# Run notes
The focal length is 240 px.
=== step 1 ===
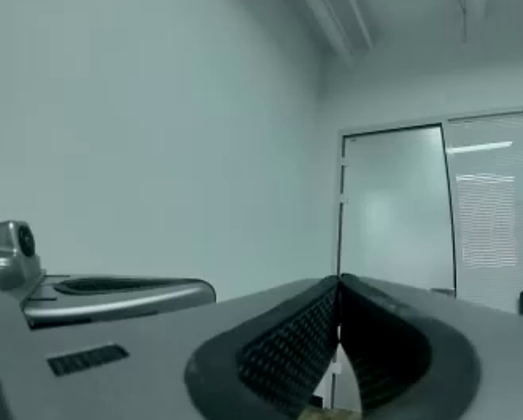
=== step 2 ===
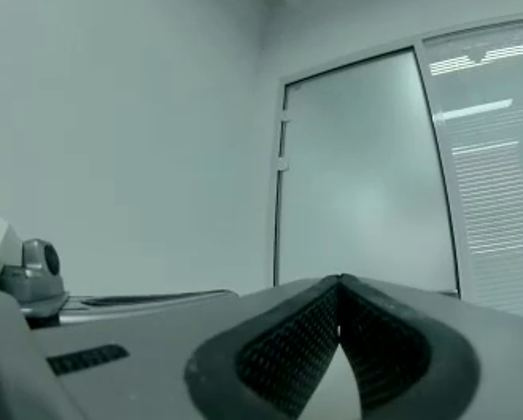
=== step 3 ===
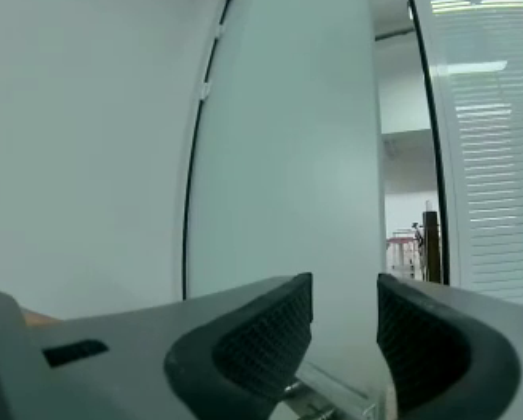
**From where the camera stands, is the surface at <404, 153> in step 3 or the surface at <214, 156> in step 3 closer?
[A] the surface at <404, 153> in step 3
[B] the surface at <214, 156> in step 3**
A

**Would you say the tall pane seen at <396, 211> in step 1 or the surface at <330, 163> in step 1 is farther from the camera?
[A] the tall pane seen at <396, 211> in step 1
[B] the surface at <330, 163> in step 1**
B

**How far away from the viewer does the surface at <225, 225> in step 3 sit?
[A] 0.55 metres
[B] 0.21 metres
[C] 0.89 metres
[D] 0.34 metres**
C

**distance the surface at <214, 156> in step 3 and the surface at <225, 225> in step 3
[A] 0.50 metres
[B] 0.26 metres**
B

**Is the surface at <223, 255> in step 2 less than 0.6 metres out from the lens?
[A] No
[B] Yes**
A

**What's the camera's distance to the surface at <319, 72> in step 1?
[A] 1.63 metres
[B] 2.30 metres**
B

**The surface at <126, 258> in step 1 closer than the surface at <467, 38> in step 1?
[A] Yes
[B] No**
A

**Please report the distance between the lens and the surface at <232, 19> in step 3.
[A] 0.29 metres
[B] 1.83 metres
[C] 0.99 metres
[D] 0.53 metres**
C

